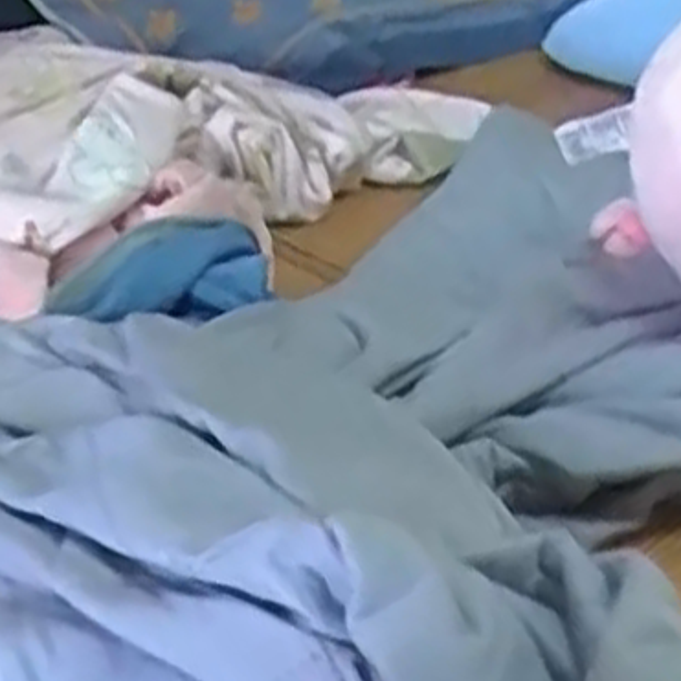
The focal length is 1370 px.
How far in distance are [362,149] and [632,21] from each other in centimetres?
40.8

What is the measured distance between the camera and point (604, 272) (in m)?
0.911

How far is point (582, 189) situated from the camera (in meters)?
0.991

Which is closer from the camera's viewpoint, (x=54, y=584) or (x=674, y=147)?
(x=54, y=584)

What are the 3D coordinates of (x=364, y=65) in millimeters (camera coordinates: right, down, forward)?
(22, -261, 1303)

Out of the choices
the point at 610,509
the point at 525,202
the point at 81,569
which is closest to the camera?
the point at 81,569

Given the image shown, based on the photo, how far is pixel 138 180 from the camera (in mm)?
975

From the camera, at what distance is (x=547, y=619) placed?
1.671 ft

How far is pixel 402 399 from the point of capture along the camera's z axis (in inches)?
29.89

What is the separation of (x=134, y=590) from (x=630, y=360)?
382mm

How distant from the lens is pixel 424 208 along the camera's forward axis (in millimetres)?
1031

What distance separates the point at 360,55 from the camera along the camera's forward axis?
1318 mm

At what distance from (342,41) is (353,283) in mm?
470

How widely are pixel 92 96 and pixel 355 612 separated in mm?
643

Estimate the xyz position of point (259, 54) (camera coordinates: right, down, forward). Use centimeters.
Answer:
(-8.0, -28.4, 135.9)

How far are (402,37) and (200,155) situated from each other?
1.120ft

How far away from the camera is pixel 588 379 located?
786 millimetres

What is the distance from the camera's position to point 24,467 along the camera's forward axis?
24.49 inches

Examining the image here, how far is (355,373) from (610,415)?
0.143 metres

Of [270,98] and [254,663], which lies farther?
[270,98]

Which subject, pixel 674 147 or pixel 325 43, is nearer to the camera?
pixel 674 147

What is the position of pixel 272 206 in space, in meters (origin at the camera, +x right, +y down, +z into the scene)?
(-0.051, -0.100, 1.017)

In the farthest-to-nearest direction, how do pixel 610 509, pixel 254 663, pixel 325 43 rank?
pixel 325 43, pixel 610 509, pixel 254 663
